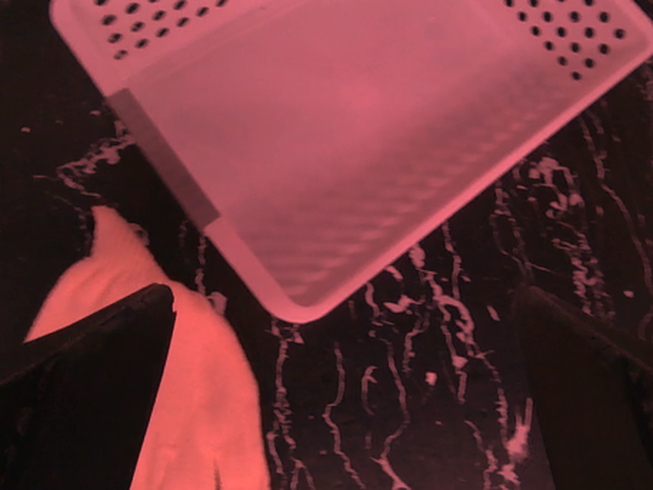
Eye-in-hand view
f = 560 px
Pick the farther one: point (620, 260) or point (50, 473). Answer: Point (620, 260)
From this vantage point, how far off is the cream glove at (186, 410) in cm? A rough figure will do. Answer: 30 cm
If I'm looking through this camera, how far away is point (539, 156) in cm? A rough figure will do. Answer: 40 cm
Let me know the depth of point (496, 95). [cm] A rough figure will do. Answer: 40 cm
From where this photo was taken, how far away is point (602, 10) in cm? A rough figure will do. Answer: 35 cm
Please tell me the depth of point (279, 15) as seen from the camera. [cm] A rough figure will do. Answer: 39 cm
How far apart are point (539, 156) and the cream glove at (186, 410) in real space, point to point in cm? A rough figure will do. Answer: 29 cm
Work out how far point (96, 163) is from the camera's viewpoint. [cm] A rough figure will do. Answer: 34 cm
